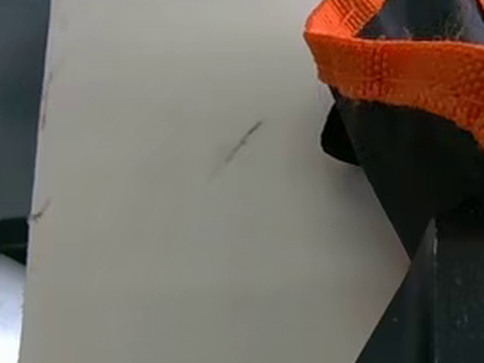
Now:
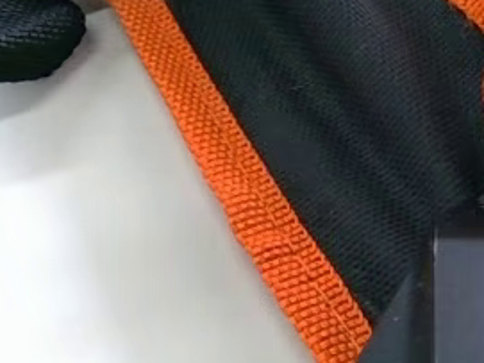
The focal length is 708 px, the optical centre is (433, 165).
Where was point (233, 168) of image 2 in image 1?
out of view
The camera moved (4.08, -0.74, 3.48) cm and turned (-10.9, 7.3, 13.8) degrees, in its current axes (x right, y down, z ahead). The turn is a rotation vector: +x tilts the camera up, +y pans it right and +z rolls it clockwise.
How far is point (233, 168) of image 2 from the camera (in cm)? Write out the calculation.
Match in image 1: out of view, so can't triangulate
Depth by eye ≈ 11.9 cm
